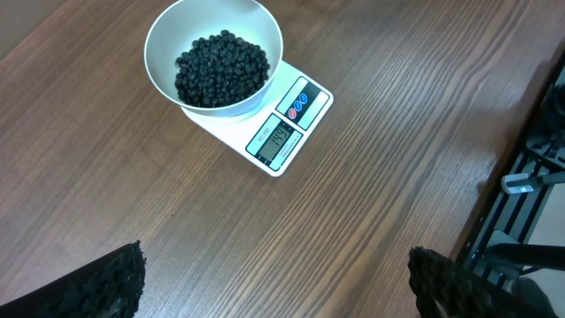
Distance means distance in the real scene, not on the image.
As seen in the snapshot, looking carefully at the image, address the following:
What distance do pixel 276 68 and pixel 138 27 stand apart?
0.29m

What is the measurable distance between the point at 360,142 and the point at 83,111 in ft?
1.39

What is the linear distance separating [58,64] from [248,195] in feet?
1.22

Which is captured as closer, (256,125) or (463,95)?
(256,125)

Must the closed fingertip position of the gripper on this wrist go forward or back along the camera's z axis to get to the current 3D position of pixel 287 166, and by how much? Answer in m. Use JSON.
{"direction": "forward", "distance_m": 0.306}

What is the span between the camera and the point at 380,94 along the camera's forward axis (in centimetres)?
44.6

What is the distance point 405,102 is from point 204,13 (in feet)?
1.06

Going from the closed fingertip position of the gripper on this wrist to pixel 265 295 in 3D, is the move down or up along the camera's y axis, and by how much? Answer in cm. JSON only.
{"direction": "down", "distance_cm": 14.4}

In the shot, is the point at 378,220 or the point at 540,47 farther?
the point at 540,47

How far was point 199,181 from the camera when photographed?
1.340ft

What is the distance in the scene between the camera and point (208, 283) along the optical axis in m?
0.38

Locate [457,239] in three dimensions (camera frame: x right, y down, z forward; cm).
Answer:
(24.1, 11.2, 39.5)

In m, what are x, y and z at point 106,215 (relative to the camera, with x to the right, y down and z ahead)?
(-0.248, 0.077, 0.395)

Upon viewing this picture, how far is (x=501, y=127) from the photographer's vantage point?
437 mm

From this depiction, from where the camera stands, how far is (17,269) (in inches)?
14.80

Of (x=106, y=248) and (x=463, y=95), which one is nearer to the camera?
(x=106, y=248)

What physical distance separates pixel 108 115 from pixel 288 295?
37.1cm

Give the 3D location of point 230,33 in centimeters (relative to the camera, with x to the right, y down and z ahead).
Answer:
(-7.8, -18.4, 41.5)

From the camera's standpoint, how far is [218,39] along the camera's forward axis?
409 millimetres

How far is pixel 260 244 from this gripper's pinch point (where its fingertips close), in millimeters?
306

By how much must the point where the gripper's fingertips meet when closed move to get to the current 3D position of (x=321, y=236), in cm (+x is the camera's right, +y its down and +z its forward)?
(5.2, 7.1, 29.8)

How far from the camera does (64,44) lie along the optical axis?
460mm

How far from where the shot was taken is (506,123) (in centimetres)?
43.8

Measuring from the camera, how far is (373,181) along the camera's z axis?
41.3cm

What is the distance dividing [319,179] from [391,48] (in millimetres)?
252
